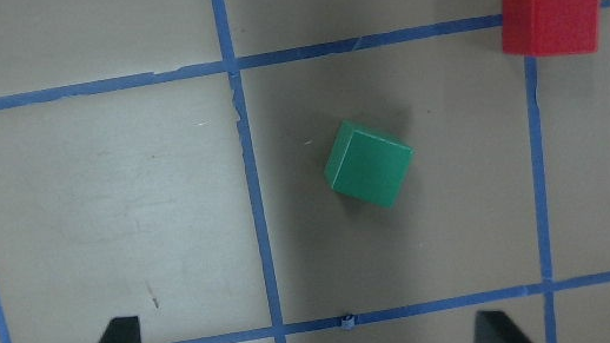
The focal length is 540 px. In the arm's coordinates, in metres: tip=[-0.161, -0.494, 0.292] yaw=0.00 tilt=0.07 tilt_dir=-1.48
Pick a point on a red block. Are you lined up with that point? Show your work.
Red block: pixel (549, 21)
Spot straight below the gripper: (273, 136)
Error right in the image ~ 0.196 m
Error up in the image ~ 0.092 m
Image right, in the arm's axes = (cos(yaw), sin(yaw)) = (cos(0.00), sin(0.00)) = (1.000, 0.000)
Image up, in the arm's axes = (-sin(yaw), cos(yaw)) = (0.000, 1.000)
Move = error right * image right + error up * image up = 0.196 * (1.000, 0.000) + 0.092 * (0.000, 1.000) = (0.196, 0.092) m
Target = tip + move = (-0.161, -0.494) + (0.196, 0.092) = (0.035, -0.402) m
Length of the move = sqrt(0.196**2 + 0.092**2) = 0.217 m
Lined up (within 0.02 m)? 0.217 >= 0.02, so no
